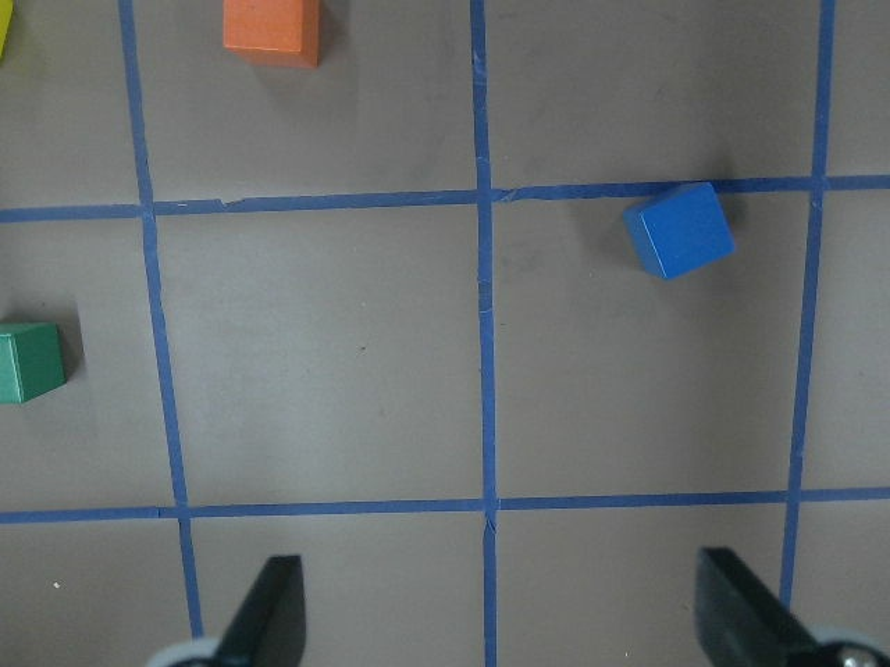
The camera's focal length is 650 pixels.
To get to the blue block at <677, 229>, must the green cube at <32, 371> move right or left in the picture?

right

At a 3 centimeters opening, is the blue block at <677, 229> narrow enough for the gripper fingers? Return a boolean.

false

If the robot picked up the blue block at <677, 229>, which way would it have to carry it in the image to reach the green cube at <32, 371>, down or up?

down

